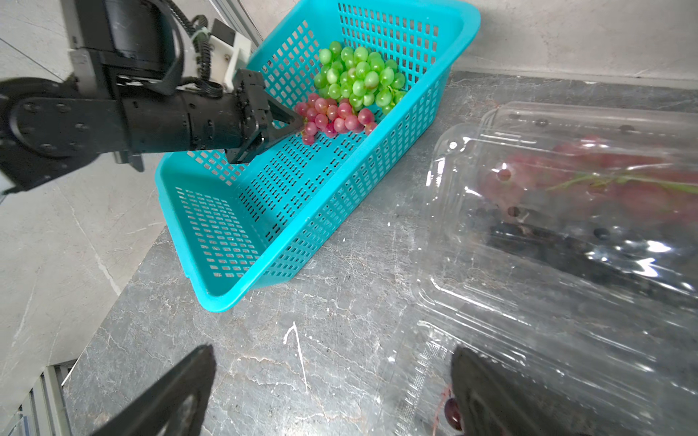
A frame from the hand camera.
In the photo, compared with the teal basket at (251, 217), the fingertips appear lower.
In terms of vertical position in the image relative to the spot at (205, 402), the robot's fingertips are further up.
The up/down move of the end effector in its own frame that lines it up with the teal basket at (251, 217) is 8 cm down.
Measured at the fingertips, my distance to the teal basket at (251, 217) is 31 cm.
